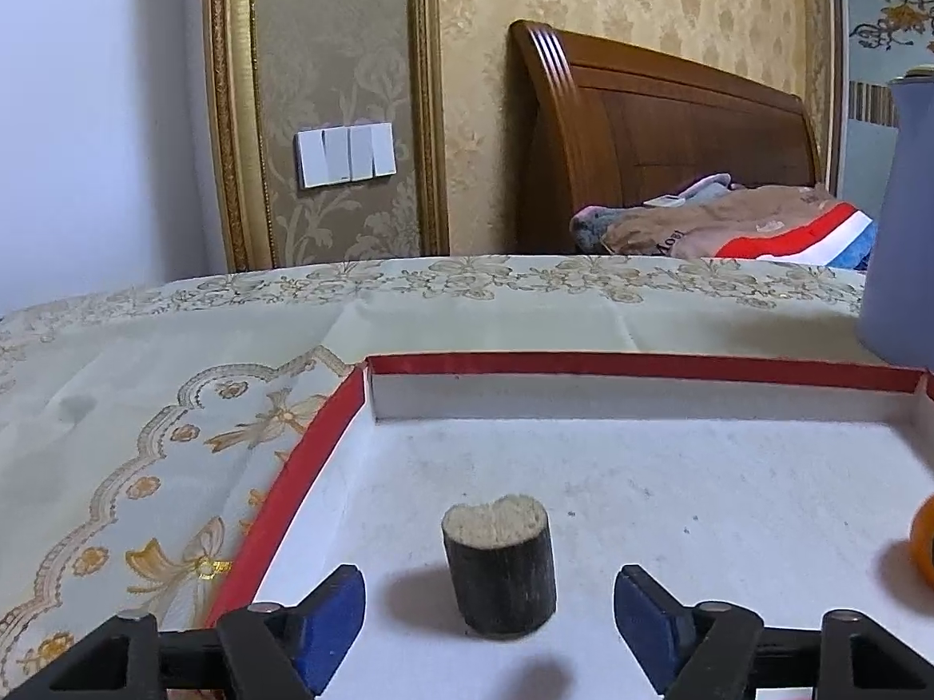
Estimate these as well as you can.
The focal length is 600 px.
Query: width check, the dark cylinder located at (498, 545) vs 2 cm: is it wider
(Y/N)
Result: Y
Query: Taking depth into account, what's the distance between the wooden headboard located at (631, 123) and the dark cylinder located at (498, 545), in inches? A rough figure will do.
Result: 52 in
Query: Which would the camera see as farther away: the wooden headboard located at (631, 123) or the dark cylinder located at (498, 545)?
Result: The wooden headboard
